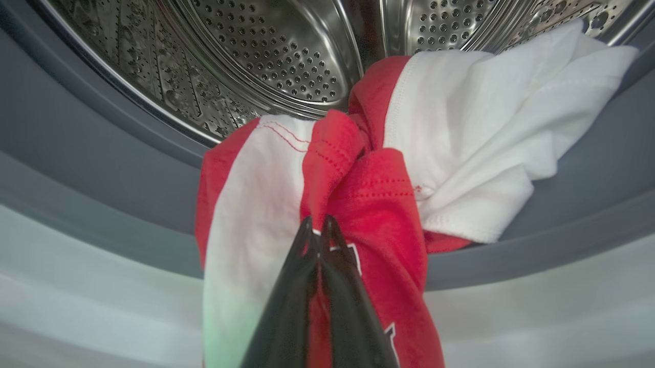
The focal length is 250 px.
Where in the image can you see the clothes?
[379,204]

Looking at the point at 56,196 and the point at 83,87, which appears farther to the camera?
the point at 83,87

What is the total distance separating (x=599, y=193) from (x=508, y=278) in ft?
0.143

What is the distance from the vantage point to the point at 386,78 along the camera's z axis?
0.127m

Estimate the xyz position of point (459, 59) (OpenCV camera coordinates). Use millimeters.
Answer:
(60, -63, 113)

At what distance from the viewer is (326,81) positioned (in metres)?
0.388

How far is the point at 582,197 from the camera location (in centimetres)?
7.9

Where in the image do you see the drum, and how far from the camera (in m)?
[287,66], 0.384 m

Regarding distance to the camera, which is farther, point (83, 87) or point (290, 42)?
point (290, 42)

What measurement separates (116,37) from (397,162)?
1.017 feet

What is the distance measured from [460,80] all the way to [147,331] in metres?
0.210

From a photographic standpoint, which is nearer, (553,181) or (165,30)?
(553,181)

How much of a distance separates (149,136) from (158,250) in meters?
0.069

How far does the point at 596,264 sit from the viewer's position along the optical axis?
9.4 centimetres

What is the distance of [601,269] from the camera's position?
0.095m

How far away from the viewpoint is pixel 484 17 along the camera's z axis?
0.988ft

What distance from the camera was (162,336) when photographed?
0.141 m

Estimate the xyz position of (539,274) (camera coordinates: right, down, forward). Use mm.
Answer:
(85, 32, 98)

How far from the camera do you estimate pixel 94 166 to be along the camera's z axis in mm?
97
